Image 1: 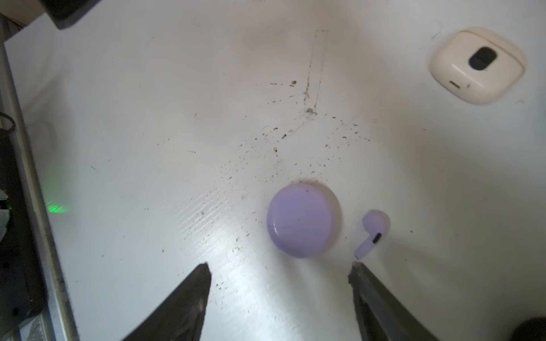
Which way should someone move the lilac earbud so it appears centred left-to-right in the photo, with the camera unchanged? Left.
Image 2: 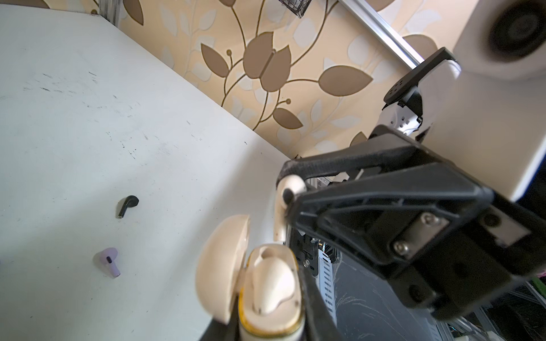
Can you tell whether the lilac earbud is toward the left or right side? Left.
